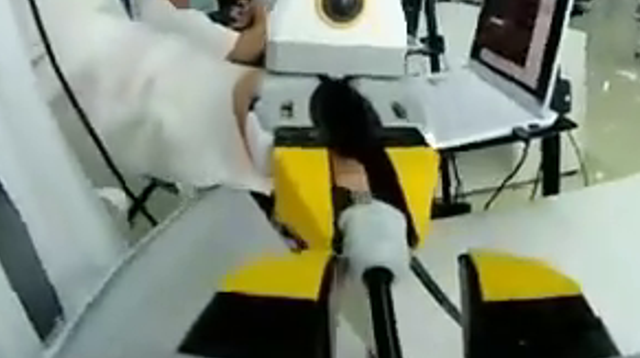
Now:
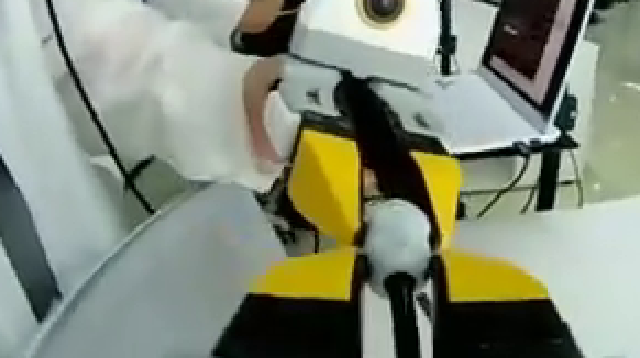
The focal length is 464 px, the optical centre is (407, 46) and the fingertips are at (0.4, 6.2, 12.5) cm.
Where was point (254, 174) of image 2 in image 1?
[253, 177]
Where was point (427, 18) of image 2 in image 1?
[390, 12]
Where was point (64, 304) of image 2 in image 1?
[72, 321]
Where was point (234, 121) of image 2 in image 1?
[229, 128]
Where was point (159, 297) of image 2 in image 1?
[167, 309]
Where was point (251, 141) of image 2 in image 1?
[245, 138]
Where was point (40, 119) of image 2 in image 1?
[34, 140]
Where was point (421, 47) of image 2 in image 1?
[388, 40]
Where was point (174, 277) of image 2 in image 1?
[180, 287]
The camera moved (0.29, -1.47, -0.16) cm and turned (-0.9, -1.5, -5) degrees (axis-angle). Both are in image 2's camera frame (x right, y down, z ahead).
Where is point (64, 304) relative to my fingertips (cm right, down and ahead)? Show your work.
Same point in image 1: (72, 321)
Lens distortion: too large to triangulate
Estimated depth ~ 16.4 cm
Right of the camera ~ -17.9 cm
Down from the camera ~ 13.5 cm
Offset = (right, down, depth) - fingertips = (-17.9, 13.5, 16.4) - (0.4, 6.2, 12.5) = (-18.3, 7.3, 3.9) cm
Would closing now pinch that exact spot? no
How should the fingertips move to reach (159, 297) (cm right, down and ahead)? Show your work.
Same point in image 1: (167, 309)
Lens distortion: too large to triangulate
Estimated depth ~ 22.8 cm
Right of the camera ~ -15.5 cm
Down from the camera ~ 15.7 cm
Offset = (right, down, depth) - fingertips = (-15.5, 15.7, 22.8) - (0.4, 6.2, 12.5) = (-15.9, 9.5, 10.3) cm
Would closing now pinch that exact spot? no
